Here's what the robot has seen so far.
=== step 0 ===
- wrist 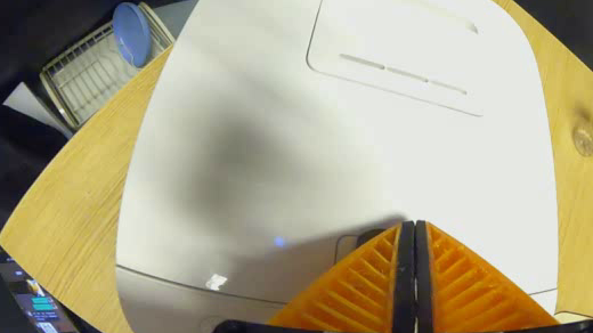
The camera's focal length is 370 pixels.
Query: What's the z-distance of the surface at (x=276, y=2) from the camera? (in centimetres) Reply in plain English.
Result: It's 20.0 cm away.
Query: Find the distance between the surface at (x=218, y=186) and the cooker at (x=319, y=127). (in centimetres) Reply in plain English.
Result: It's about 6.2 cm.
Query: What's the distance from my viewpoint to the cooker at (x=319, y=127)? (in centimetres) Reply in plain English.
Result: Estimated at 18.6 cm.
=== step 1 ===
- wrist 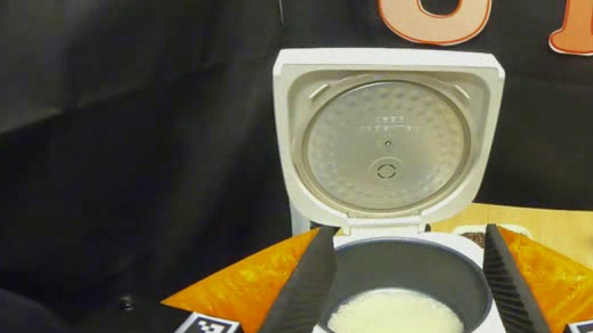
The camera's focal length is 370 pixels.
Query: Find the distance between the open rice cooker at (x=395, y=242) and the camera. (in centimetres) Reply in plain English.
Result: 44.8 cm or so.
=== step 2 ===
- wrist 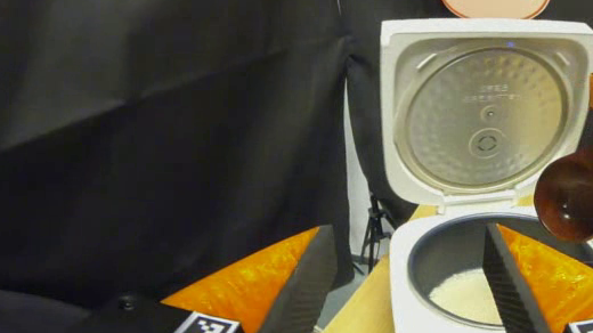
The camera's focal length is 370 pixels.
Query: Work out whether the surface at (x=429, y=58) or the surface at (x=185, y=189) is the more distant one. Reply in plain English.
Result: The surface at (x=185, y=189), it's more distant.
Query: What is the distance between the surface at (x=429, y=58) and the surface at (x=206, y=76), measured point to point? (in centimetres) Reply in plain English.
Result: That's roughly 48.1 cm.
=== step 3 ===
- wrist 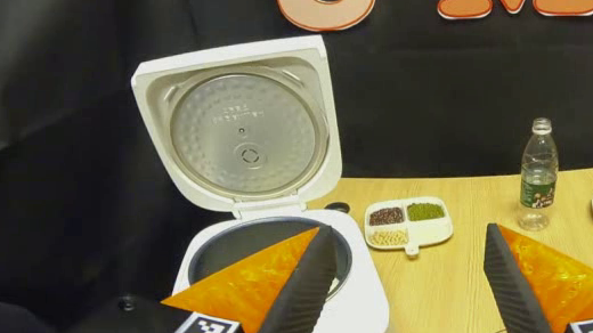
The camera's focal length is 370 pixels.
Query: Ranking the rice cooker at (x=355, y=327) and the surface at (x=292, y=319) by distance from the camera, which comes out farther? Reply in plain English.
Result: Probably the rice cooker at (x=355, y=327).
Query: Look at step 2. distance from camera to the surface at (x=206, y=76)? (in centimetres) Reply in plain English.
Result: The surface at (x=206, y=76) sits about 67.5 cm away.
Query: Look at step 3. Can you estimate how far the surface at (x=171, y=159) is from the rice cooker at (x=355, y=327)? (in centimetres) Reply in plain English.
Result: It comes to 32.0 cm.
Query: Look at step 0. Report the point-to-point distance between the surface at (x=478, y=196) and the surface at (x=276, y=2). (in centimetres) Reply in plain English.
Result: Somewhere around 17.8 cm.
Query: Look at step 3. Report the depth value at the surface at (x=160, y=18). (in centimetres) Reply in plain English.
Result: Somewhere near 89.9 cm.
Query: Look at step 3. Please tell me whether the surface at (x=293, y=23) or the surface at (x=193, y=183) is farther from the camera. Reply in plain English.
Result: That's the surface at (x=293, y=23).
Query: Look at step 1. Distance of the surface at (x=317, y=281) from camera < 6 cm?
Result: No
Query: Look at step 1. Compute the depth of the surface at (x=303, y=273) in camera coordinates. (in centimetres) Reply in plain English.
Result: Maybe 12.6 cm.
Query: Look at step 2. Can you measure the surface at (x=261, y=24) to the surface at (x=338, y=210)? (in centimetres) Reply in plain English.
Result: Close to 68.3 cm.
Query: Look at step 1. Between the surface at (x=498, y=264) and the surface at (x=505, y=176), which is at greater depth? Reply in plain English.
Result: The surface at (x=505, y=176) is more distant.
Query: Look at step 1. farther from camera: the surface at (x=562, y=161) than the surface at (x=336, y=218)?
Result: Yes
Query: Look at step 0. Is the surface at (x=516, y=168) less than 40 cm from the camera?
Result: Yes
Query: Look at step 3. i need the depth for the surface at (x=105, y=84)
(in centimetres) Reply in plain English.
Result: Maybe 78.9 cm.
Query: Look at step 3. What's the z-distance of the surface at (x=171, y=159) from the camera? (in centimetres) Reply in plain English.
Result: Maybe 47.2 cm.
